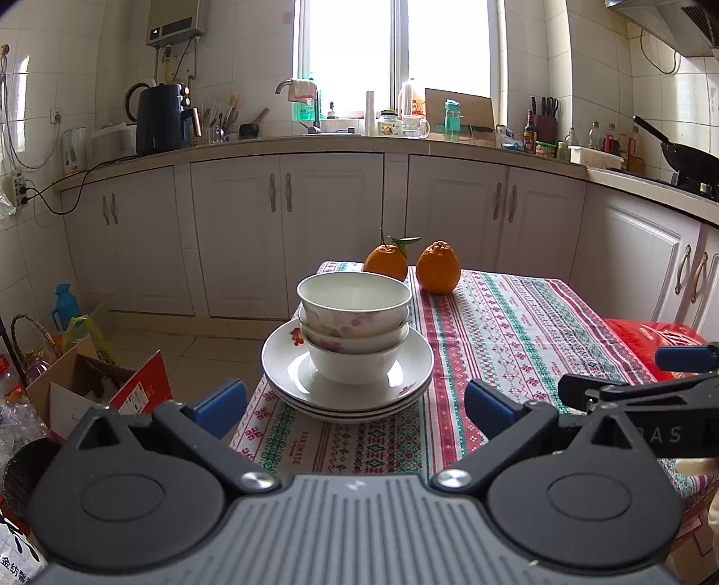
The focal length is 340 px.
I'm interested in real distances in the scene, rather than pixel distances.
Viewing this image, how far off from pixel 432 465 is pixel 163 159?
1.375 meters

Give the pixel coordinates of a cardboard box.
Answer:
(90, 387)

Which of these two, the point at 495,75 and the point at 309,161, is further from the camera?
the point at 495,75

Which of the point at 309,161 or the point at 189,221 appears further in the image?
the point at 189,221

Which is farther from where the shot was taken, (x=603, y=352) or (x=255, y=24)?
(x=255, y=24)

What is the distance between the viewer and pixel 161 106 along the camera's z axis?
1026 mm

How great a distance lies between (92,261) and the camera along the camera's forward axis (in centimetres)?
131.7

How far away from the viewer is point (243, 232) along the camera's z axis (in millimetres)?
1247

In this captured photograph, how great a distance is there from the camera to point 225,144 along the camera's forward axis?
1.073m

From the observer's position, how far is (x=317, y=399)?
1.040ft

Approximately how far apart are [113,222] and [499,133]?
189.8 centimetres

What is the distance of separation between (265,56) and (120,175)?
0.918 metres

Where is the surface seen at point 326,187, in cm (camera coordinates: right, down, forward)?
(-10.7, -41.6, 116.2)

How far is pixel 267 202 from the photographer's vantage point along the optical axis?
1.192m

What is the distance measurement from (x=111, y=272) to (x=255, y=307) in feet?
2.650

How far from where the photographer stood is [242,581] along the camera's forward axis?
0.104 feet

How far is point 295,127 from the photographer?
4.895ft

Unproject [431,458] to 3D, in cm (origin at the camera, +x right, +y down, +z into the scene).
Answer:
(6.9, 14.3, 27.9)
